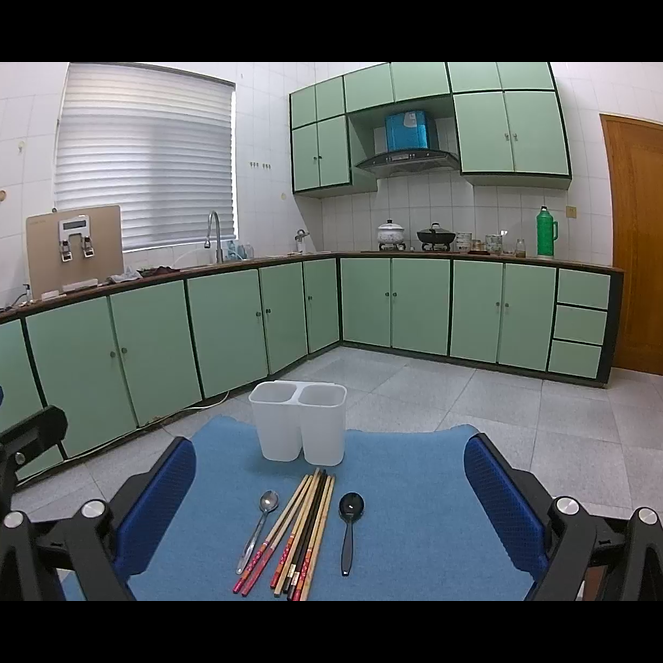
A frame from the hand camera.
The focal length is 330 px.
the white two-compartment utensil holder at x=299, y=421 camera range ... 50 centimetres.
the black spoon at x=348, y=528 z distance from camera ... 37 centimetres.
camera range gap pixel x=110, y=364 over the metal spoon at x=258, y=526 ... 90 centimetres.
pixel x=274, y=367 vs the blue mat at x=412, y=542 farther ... Pixel x=274, y=367.
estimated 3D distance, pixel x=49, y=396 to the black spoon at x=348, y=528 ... 140 centimetres.
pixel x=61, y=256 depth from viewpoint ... 117 centimetres.
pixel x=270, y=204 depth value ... 268 centimetres.
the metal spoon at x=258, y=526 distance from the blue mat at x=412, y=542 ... 20 centimetres.
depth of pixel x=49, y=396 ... 103 centimetres.
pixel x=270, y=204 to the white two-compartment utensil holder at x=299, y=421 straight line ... 254 centimetres.
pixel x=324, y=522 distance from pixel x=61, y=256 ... 163 centimetres.
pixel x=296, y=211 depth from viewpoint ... 294 centimetres.
